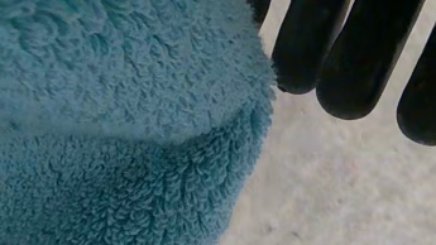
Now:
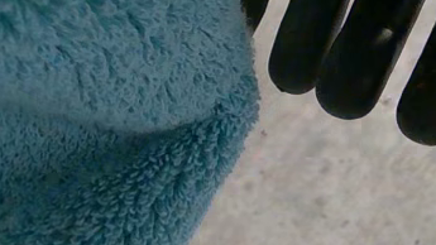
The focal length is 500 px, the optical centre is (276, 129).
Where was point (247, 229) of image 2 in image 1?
[356, 156]
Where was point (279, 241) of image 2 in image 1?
[394, 165]
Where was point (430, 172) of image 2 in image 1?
out of view
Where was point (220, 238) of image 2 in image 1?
[329, 169]
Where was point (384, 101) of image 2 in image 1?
out of view
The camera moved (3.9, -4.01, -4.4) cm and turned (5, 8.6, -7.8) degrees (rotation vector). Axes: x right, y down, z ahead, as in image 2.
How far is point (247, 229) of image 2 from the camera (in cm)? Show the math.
Same point in image 1: (356, 156)
Lens distortion: small
With the camera's turn undone = (356, 156) rotated by (-5, -8.6, 7.8) degrees = (274, 205)
Disparity in x = 274 - 247 = 27 px
Pixels from centre = 274 - 276 = -2 px
Depth = (focal length * move right - pixels from centre * move ahead) / disparity = (500 * 3.9 - (-2) * (-4.4)) / 27 = (1950 - 8.8) / 27 = 1941.2 / 27 = 71.9 cm
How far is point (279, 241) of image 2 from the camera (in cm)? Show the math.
Same point in image 1: (394, 165)
Lens distortion: small
With the camera's turn undone = (394, 165) rotated by (-5, -8.6, 7.8) degrees = (309, 218)
Disparity in x = 309 - 279 = 30 px
Pixels from centre = 309 - 276 = 33 px
Depth = (focal length * move right - pixels from centre * move ahead) / disparity = (500 * 3.9 - 33 * (-4.4)) / 30 = (1950 - (-145.2)) / 30 = 2095.2 / 30 = 69.8 cm
